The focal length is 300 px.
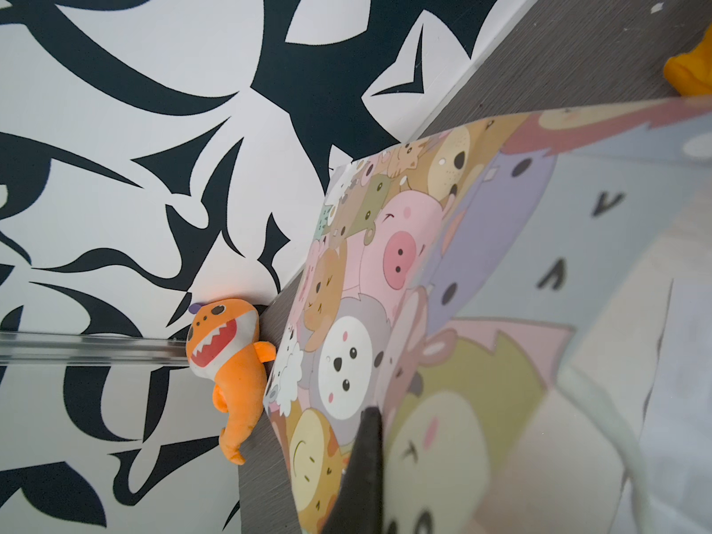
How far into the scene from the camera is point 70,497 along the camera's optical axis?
0.45 metres

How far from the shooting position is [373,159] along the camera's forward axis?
221 millimetres

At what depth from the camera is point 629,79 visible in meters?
0.21

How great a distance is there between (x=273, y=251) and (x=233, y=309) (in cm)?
11.2

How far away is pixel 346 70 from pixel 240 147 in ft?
0.49

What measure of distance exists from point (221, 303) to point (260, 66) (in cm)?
35.2

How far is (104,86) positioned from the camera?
0.29 m

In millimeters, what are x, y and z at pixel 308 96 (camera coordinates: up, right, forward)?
(181, -52, 338)

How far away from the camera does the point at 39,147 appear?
316 mm

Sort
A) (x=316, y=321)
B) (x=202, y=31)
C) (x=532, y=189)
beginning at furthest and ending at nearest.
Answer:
(x=202, y=31) → (x=316, y=321) → (x=532, y=189)

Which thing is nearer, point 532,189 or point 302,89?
point 532,189

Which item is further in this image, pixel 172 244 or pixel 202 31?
pixel 172 244

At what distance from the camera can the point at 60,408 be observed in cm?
48.8

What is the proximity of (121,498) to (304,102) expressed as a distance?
0.57 m

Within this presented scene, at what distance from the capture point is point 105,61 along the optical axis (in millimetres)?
279

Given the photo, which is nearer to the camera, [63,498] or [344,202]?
[344,202]

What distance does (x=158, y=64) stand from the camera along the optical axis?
0.29m

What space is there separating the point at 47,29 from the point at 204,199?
0.600ft

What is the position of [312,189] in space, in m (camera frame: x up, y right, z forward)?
(0.105, -0.060, 0.431)

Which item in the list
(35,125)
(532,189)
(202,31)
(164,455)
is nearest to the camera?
(532,189)

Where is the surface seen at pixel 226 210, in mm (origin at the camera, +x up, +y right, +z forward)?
(74, -175, 424)

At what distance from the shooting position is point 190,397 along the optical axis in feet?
1.96

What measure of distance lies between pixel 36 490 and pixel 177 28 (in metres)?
0.55
